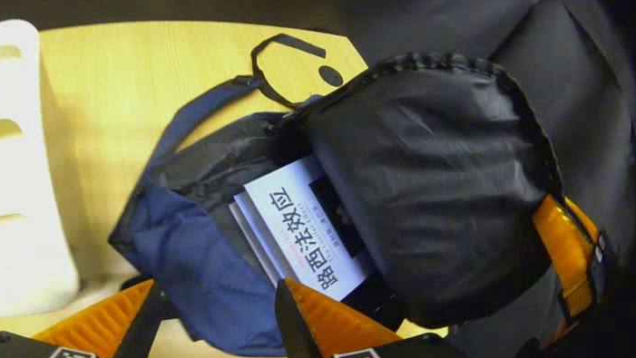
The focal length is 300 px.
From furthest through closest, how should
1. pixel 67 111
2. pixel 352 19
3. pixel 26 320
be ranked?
1. pixel 352 19
2. pixel 67 111
3. pixel 26 320

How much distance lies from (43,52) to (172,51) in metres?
0.211

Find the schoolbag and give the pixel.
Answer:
(195, 266)

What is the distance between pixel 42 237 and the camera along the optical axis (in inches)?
3.87

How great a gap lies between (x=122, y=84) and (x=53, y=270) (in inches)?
12.11

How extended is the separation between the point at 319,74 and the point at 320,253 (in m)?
0.369

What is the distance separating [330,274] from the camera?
29.8 centimetres

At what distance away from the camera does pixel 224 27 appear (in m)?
0.438

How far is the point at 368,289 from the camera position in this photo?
34.6 centimetres

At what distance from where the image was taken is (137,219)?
23.3 cm

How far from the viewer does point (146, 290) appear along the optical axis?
0.385 feet

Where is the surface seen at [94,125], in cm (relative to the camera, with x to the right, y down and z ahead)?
(-25.7, -7.3, 25.8)

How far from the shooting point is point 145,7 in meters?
0.318

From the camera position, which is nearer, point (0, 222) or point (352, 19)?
point (0, 222)

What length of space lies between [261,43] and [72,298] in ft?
1.659

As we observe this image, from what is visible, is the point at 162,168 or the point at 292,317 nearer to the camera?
the point at 292,317

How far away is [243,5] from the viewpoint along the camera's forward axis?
40.7 cm

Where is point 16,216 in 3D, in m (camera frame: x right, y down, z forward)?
(-0.158, 0.027, 0.091)
